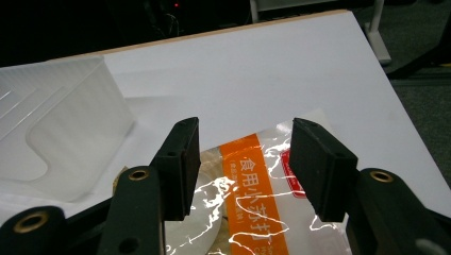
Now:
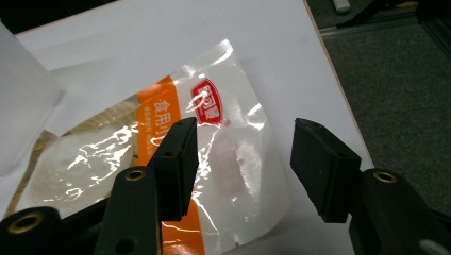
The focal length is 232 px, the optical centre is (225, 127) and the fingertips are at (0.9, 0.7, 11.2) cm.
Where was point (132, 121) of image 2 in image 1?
[219, 177]
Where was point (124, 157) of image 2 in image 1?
[215, 218]
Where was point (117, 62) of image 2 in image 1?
[189, 102]
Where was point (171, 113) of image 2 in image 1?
[258, 174]
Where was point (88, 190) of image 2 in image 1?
[181, 250]
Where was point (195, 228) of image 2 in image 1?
out of view
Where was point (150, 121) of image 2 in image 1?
[237, 180]
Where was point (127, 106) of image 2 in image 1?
[211, 158]
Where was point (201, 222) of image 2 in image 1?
out of view
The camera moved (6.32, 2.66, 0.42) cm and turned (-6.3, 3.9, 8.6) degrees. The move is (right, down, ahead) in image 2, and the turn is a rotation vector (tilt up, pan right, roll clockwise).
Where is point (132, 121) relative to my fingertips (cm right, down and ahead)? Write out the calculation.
In image 1: (219, 177)
Lens distortion: small
With the camera's turn undone = (219, 177) rotated by (6.3, -3.9, -8.6) degrees = (209, 153)
Disparity in x = 209 - 132 = 77 px
Pixels from centre = 209 - 225 = -16 px
Depth = (focal length * move right - pixels from centre * move ahead) / disparity = (232 * 6.32 - (-16) * 0.42) / 77 = (1466.24 - (-6.72)) / 77 = 1472.96 / 77 = 19.1 cm
Right of the camera = (x - centre x) * depth / focal length = (132 - 225) * 19.1 / 232 = -7.7 cm
Down from the camera = (y - centre y) * depth / focal length = (121 - 127) * 19.1 / 232 = -0.5 cm
Offset = (right, down, depth) - fingertips = (-7.7, -0.5, 19.1) - (0.9, 0.7, 11.2) = (-8.6, -1.2, 7.9) cm
Between the fingers? no
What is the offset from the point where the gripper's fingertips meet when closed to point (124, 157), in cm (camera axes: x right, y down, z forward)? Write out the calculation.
In image 1: (215, 218)
Lens distortion: small
With the camera's turn undone = (215, 218) rotated by (6.3, -3.9, -8.6) degrees = (211, 192)
Disparity in x = 211 - 124 = 87 px
Pixels from centre = 211 - 225 = -14 px
Depth = (focal length * move right - pixels from centre * move ahead) / disparity = (232 * 6.32 - (-14) * 0.42) / 87 = (1466.24 - (-5.88)) / 87 = 1472.12 / 87 = 16.9 cm
Right of the camera = (x - centre x) * depth / focal length = (124 - 225) * 16.9 / 232 = -7.4 cm
Down from the camera = (y - centre y) * depth / focal length = (157 - 127) * 16.9 / 232 = 2.2 cm
Offset = (right, down, depth) - fingertips = (-7.4, 2.2, 16.9) - (0.9, 0.7, 11.2) = (-8.3, 1.5, 5.7) cm
Between the fingers? no
